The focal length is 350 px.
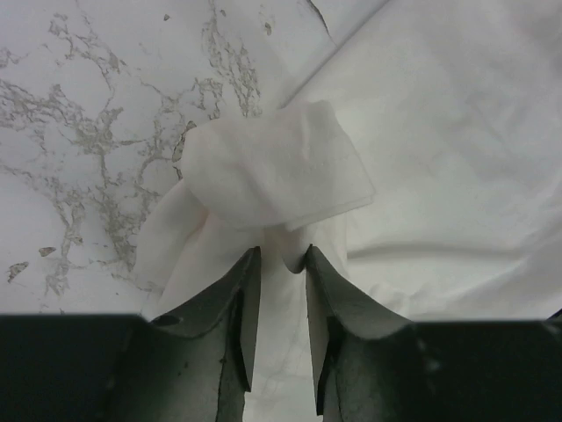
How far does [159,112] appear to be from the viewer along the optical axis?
0.673ft

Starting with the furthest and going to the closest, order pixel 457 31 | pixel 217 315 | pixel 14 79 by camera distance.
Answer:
pixel 457 31 > pixel 14 79 > pixel 217 315

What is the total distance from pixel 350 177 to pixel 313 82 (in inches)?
4.22

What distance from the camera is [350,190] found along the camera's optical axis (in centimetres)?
13.9

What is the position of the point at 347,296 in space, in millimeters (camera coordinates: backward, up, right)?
(-92, -23, 16)

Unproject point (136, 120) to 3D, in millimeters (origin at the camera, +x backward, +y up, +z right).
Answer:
(-204, 54, -89)

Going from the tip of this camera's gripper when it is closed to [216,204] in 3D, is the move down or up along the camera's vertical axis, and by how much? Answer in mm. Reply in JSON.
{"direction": "up", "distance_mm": 22}

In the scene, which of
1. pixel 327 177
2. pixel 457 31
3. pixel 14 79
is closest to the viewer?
pixel 327 177

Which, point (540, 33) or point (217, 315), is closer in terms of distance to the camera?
point (217, 315)

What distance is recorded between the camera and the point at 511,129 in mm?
252

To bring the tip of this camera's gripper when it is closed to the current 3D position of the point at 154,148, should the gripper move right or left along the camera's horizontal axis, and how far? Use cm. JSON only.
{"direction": "left", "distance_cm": 7.8}

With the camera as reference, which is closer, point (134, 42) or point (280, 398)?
point (134, 42)

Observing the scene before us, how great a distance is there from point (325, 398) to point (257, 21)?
205 mm

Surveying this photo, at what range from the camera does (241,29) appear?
0.679 feet

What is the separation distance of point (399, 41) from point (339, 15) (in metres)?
0.044

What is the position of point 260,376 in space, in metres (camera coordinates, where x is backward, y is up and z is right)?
(-0.234, -0.112, -0.018)

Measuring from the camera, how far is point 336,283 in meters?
0.101

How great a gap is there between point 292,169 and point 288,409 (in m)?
0.204

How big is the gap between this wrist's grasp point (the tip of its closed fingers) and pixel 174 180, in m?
0.101

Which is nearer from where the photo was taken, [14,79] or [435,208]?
[14,79]

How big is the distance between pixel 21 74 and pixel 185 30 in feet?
0.306

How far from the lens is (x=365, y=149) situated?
23.5 cm

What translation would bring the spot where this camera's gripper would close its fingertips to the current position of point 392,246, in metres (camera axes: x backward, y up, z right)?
(-0.102, -0.007, 0.079)

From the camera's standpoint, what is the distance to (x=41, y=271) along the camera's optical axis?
8.12 inches

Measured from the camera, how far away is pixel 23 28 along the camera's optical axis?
0.606 feet

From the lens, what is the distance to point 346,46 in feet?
0.724

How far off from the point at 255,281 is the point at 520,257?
24.6 centimetres
